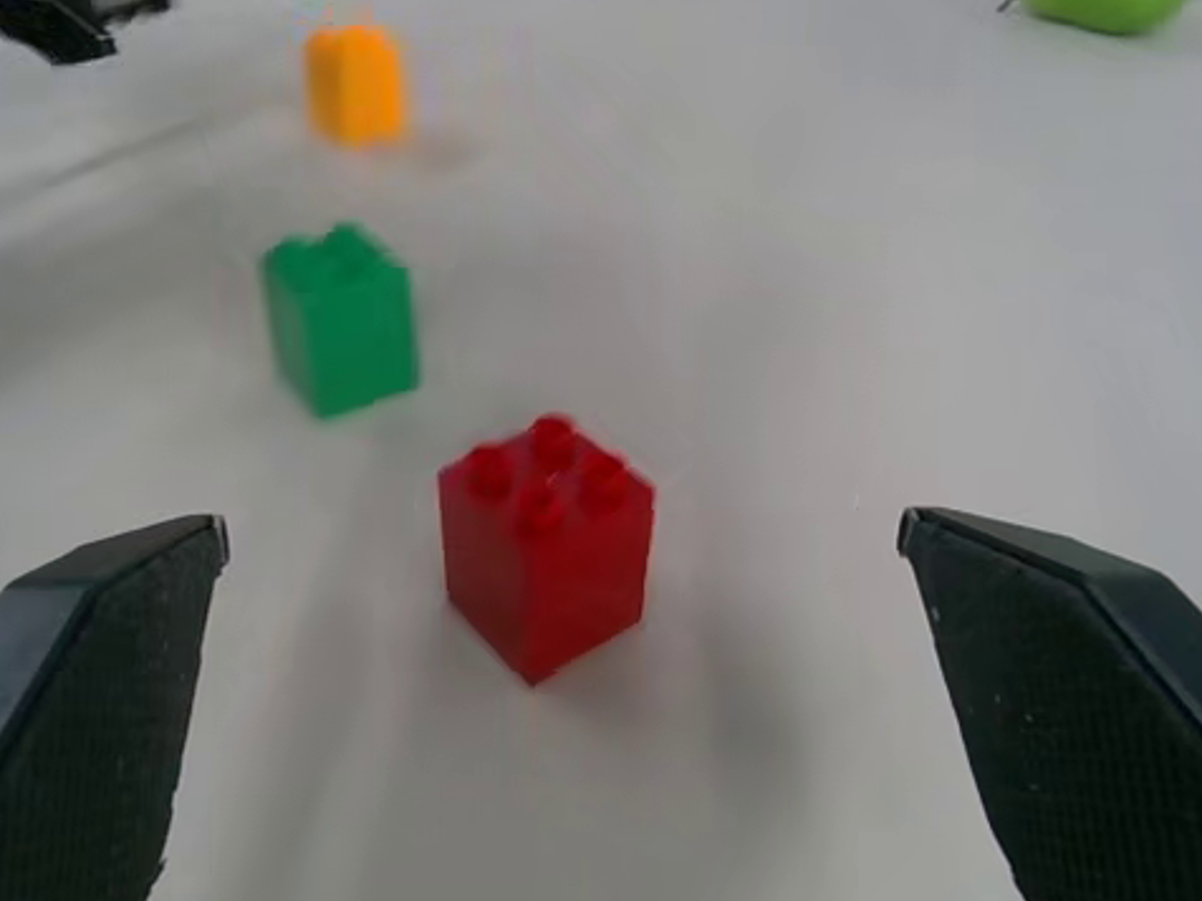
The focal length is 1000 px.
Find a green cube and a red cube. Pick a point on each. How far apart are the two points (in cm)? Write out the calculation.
Green cube: at (337, 291), depth: about 24.3 cm
Red cube: at (544, 513), depth: about 17.5 cm
Offset across the image: about 7.1 cm
Depth offset = 24.3 - 17.5 = 6.8 cm
Total distance = sqrt(offset across the image^2 + depth offset^2) = sqrt(7.1^2 + 6.8^2) = 9.8 cm
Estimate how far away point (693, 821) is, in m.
0.17
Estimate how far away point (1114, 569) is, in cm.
7.6
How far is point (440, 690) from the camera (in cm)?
19.7
